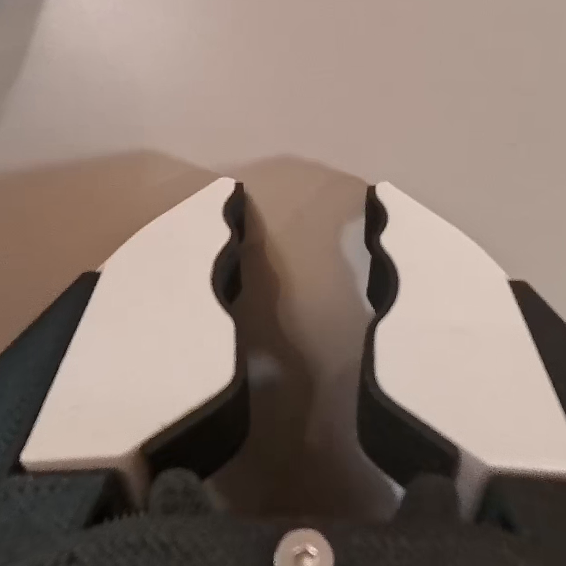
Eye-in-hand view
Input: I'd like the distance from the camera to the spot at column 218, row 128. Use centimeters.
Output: 14.8
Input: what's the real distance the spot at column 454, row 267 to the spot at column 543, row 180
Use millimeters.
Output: 71
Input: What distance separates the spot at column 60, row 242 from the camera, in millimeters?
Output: 148
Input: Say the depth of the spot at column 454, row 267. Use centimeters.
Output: 9.7
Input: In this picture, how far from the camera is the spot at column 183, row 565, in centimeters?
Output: 5.5
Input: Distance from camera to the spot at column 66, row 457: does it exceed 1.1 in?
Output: yes
